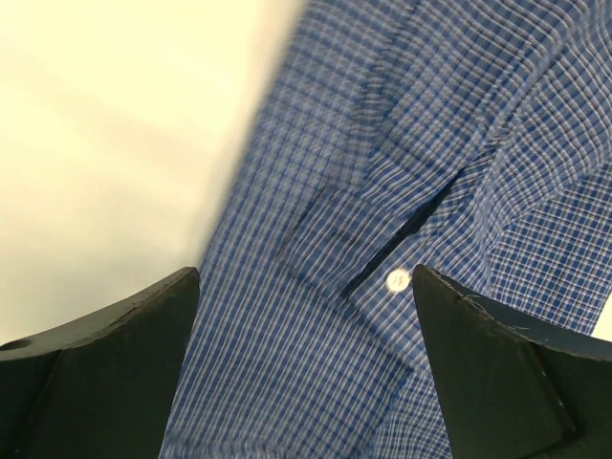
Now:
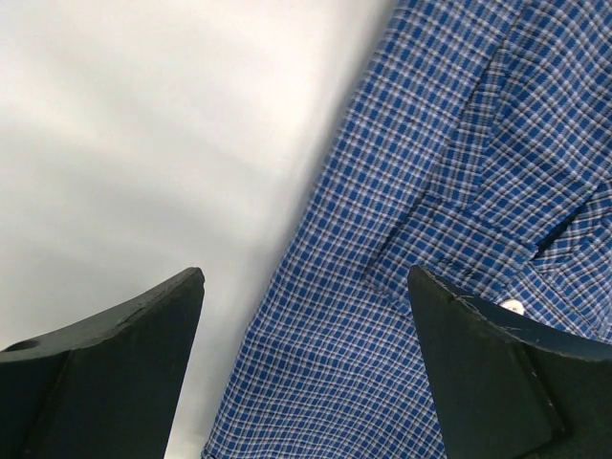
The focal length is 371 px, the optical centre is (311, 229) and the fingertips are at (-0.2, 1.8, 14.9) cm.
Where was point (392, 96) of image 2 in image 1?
[297, 104]
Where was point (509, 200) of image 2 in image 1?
[390, 184]
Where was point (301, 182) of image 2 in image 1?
[227, 174]
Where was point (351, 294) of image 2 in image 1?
[270, 268]
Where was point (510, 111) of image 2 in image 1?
[388, 114]
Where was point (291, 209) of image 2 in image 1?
[219, 197]
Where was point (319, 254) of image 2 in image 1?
[241, 233]
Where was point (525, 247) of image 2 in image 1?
[397, 218]
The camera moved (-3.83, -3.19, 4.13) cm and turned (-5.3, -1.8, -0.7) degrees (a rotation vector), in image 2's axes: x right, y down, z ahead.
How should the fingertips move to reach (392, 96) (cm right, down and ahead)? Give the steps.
In image 1: (297, 104)
Lens distortion: small
Without the rotation = (297, 104) rotated by (5.3, 1.8, 0.7) degrees = (310, 64)
Disparity in x = 310 - 392 = -82 px
Pixels from centre = 310 - 311 = -1 px
Depth = (focal length × move right - pixels from centre × move ahead) / disparity = (371 × (-3.83) - (-1) × 4.13) / (-82) = (-1420.93 - (-4.13)) / (-82) = -1416.8 / (-82) = 17.3 cm
Right of the camera = (x - centre x) × depth / focal length = (392 - 311) × 17.3 / 371 = 3.8 cm
Down from the camera = (y - centre y) × depth / focal length = (96 - 229) × 17.3 / 371 = -6.2 cm
From the fingertips = (right, down, depth) - fingertips = (3.8, -6.2, 17.3) - (-0.2, 1.8, 14.9) = (4.0, -8.0, 2.4) cm
Is that point where the fingertips would close? no
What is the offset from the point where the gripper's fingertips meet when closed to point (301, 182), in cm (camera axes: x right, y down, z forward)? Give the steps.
In image 1: (227, 174)
Lens distortion: small
Without the rotation = (227, 174) rotated by (5.3, 1.8, 0.7) degrees = (239, 138)
Disparity in x = 239 - 301 = -62 px
Pixels from centre = 239 - 311 = -72 px
Depth = (focal length × move right - pixels from centre × move ahead) / disparity = (371 × (-3.83) - (-72) × 4.13) / (-62) = (-1420.93 - (-297.36)) / (-62) = -1123.57 / (-62) = 18.1 cm
Right of the camera = (x - centre x) × depth / focal length = (301 - 311) × 18.1 / 371 = -0.5 cm
Down from the camera = (y - centre y) × depth / focal length = (182 - 229) × 18.1 / 371 = -2.3 cm
From the fingertips = (right, down, depth) - fingertips = (-0.5, -2.3, 18.1) - (-0.2, 1.8, 14.9) = (-0.3, -4.1, 3.2) cm
Is that point where the fingertips would close? no
